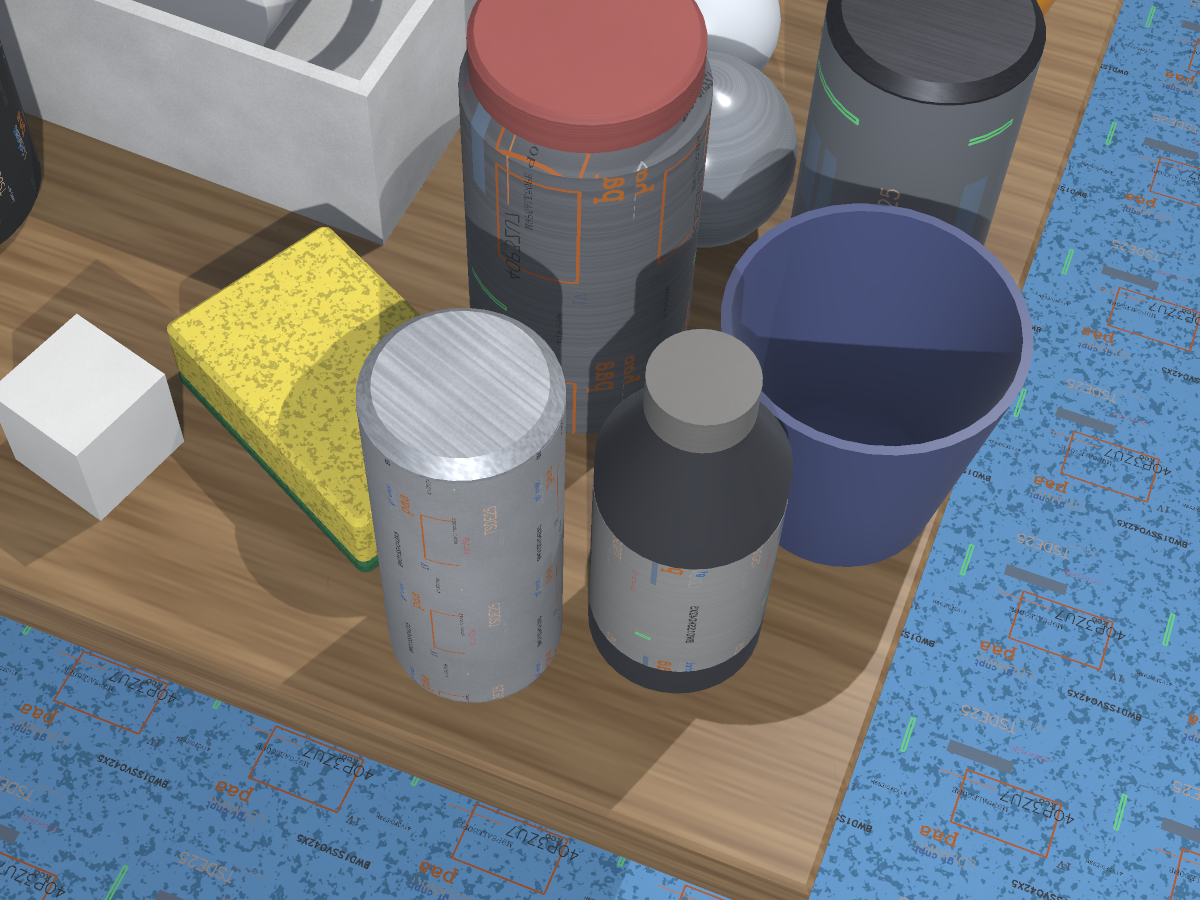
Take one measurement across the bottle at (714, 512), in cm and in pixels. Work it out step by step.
Actual span ≈ 5.2 cm
Opposite edges: (592, 506), (784, 516)
Apparent span = √((784 − 592)² + (516 − 506)²) = 192 px
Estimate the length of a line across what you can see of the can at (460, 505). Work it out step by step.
Actual span ≈ 5.1 cm
Opposite edges: (370, 505), (563, 505)
Apparent span = 563 − 370 = 193 px
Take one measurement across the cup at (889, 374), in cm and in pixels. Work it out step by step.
Actual span ≈ 9.9 cm
Opposite edges: (844, 204), (928, 520)
Apparent span = √((928 − 844)² + (520 − 204)²) = 327 px
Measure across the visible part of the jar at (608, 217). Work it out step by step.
Actual span ≈ 6.9 cm
Opposite edges: (465, 217), (699, 217)
Apparent span = 699 − 465 = 234 px
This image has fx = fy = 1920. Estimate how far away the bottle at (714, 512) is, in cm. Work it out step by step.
Distance from the camera = focal length × actual span / apparent span = 1920 × 5.2 / 192 = 52.0 cm
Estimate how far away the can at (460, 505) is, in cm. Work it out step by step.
Distance from the camera = focal length × actual span / apparent span = 1920 × 5.1 / 193 = 50.7 cm
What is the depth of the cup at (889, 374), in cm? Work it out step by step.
Distance from the camera = focal length × actual span / apparent span = 1920 × 9.9 / 327 = 58.1 cm
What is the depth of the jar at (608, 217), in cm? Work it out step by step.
Distance from the camera = focal length × actual span / apparent span = 1920 × 6.9 / 234 = 56.6 cm
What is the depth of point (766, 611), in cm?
60.1
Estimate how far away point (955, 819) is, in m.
1.49
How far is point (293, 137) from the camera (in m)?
0.65
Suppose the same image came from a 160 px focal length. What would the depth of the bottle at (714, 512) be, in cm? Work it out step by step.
Distance from the camera = focal length × actual span / apparent span = 160 × 5.2 / 192 = 4.3 cm
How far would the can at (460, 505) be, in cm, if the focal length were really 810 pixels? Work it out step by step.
Distance from the camera = focal length × actual span / apparent span = 810 × 5.1 / 193 = 21.4 cm
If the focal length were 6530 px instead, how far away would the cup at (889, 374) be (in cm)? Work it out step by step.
Distance from the camera = focal length × actual span / apparent span = 6530 × 9.9 / 327 = 197.7 cm
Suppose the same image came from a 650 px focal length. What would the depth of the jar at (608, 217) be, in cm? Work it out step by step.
Distance from the camera = focal length × actual span / apparent span = 650 × 6.9 / 234 = 19.2 cm
